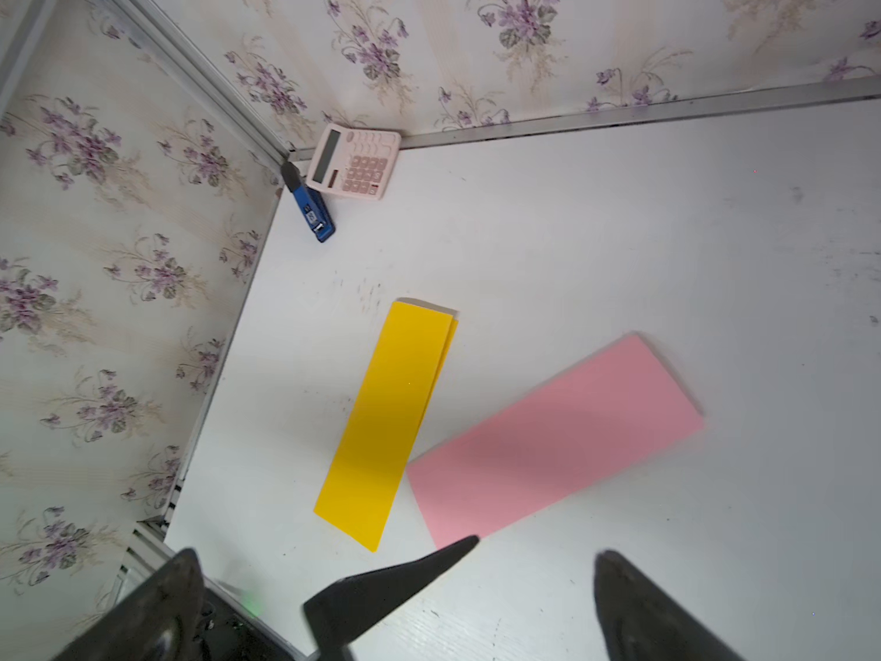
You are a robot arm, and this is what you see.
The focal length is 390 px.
To place the pink paper at (x=610, y=412) at the calculator, which direction across the image would it travel, left or right?

Left.

The calculator stays where it is. Does the pink paper at (x=610, y=412) need to move up or down in the image to get there?

Up.

Camera-relative depth: does the pink paper at (x=610, y=412) move closer or farther to get to the calculator?

Farther.

